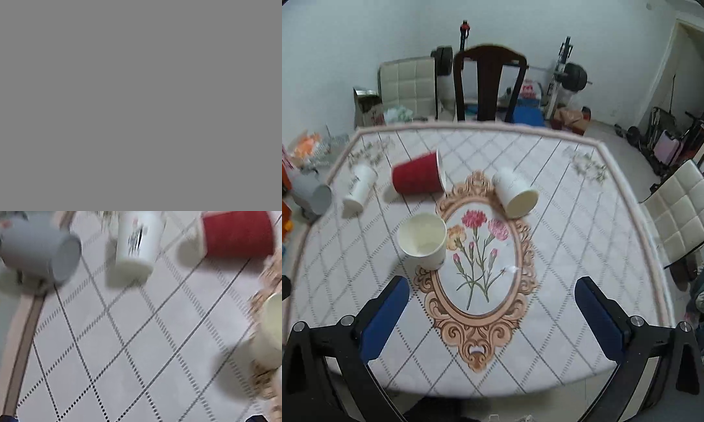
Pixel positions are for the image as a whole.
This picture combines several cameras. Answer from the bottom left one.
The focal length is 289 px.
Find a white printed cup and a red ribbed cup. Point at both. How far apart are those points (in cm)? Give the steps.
White printed cup: at (138, 245), depth: about 37.7 cm
Red ribbed cup: at (236, 237), depth: about 36.3 cm
Offset across the image: about 13.7 cm
Depth offset = 37.7 - 36.3 = 1.4 cm
Total distance = sqrt(offset across the image^2 + depth offset^2) = sqrt(13.7^2 + 1.4^2) = 13.8 cm
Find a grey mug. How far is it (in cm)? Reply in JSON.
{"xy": [42, 250], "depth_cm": 37.3}
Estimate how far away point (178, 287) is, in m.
0.407
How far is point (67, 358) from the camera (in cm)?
38.2
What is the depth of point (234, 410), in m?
0.328
